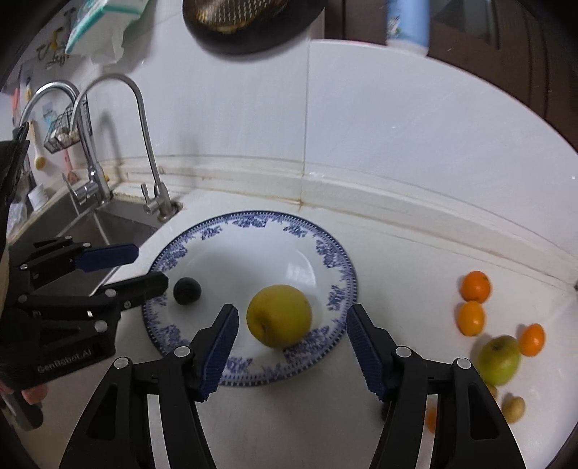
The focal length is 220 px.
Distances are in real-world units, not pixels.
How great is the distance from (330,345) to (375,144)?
0.248 metres

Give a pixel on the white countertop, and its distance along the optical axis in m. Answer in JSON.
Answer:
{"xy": [398, 274], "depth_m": 0.232}

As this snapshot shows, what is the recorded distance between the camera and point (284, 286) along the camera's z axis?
0.166 metres

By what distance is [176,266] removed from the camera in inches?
8.83

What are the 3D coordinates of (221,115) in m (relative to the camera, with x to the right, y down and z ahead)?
(-0.113, -0.210, 0.295)

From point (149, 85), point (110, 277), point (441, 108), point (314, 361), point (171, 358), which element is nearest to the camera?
point (171, 358)

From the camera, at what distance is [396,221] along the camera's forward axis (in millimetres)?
300

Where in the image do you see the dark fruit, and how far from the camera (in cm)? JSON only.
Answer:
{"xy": [187, 290], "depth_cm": 18.6}

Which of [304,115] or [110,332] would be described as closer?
[110,332]

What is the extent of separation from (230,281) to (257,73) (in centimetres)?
27.8

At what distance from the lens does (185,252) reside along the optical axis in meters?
0.240

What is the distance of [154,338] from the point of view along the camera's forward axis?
5.99 inches

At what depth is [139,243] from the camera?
29.0 cm

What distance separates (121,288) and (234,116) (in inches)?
11.64

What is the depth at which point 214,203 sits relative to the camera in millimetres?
343

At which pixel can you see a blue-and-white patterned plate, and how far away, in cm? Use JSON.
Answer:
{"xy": [336, 259], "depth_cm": 23.3}

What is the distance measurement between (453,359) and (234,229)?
0.288 meters

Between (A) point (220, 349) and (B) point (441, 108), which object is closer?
(A) point (220, 349)

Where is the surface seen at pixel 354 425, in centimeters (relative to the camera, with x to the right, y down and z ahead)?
(4.5, 12.9, 11.9)

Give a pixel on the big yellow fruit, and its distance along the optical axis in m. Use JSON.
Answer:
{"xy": [278, 315], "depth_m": 0.147}

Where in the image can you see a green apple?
(500, 359)

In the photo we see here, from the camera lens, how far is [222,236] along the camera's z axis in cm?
26.6
